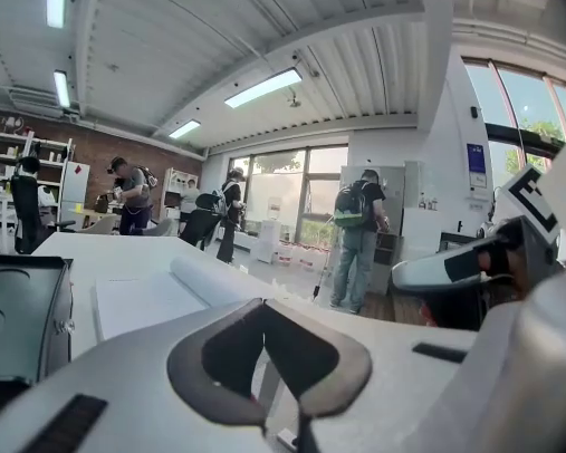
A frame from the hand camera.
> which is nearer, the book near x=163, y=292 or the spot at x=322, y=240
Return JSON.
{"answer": "book near x=163, y=292"}
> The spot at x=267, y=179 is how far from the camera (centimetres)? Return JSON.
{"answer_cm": 401.0}
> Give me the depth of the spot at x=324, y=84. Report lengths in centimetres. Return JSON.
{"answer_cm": 189.3}
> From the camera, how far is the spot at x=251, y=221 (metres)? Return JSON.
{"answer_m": 4.184}
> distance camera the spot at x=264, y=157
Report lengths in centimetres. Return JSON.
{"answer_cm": 408.7}
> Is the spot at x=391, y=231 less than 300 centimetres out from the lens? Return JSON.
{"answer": true}
